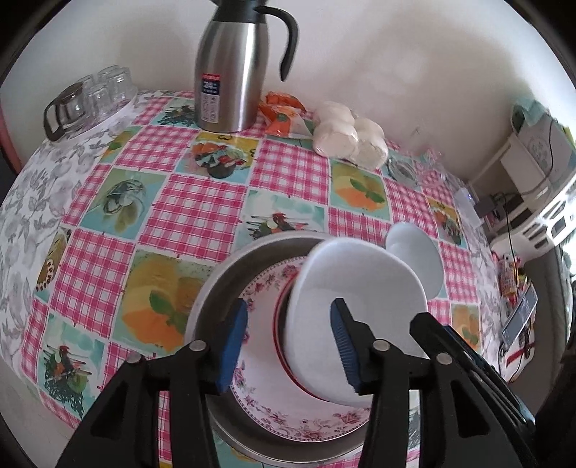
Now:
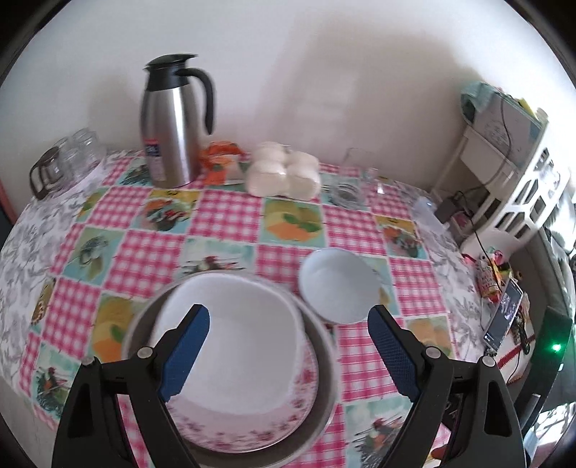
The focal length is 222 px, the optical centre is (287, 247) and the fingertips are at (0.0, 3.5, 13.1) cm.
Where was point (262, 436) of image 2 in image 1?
[349, 418]
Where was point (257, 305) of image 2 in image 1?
[388, 278]
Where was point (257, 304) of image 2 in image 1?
[388, 277]
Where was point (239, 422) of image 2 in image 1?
[329, 404]
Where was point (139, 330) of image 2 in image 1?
[209, 300]
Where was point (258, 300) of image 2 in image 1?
[391, 270]
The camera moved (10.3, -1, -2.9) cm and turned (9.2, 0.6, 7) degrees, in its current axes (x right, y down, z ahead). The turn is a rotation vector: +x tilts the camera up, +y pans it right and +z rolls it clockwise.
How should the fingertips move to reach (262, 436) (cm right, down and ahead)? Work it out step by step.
In image 1: (349, 418)
Lens distortion: too large to triangulate
Depth by eye: about 16.2 cm
Right of the camera: about -2.4 cm
Down from the camera: about 19.1 cm
Offset = (right, down, depth) - fingertips = (-2.4, 19.1, 16.2) - (0.0, 3.5, 13.1) = (-2.4, 15.6, 3.1) cm
Would the fingertips close on that exact spot? no
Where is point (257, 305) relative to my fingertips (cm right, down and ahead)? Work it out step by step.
In image 1: (388, 278)
Lens distortion: small
With the camera's turn undone = (388, 278) rotated by (-9.2, -0.6, -7) degrees = (394, 302)
Disparity in x = 394 - 257 = 137 px
Pixels from centre = 394 - 287 = 107 px
Depth = (focal length * move right - pixels from centre * move ahead) / disparity = (222 * 10.3 - 107 * (-2.9)) / 137 = (2286.6 - (-310.3)) / 137 = 2596.9 / 137 = 19.0 cm
Right of the camera = (x - centre x) * depth / focal length = (257 - 287) * 19.0 / 222 = -2.6 cm
Down from the camera = (y - centre y) * depth / focal length = (305 - 247) * 19.0 / 222 = 5.0 cm
Offset = (right, down, depth) - fingertips = (-2.6, 5.0, 19.0) - (0.0, 3.5, 13.1) = (-2.6, 1.5, 5.9) cm
Would the fingertips close on that exact spot? no
